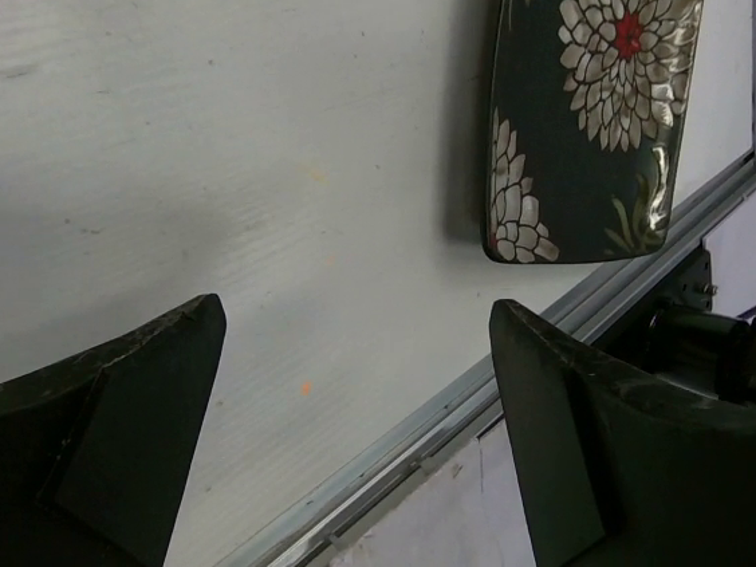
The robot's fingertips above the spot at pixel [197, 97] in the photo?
No.
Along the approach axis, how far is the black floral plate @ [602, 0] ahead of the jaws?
Approximately 226 mm.
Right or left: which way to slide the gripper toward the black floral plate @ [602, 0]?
Right.
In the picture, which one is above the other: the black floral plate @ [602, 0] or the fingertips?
The black floral plate @ [602, 0].
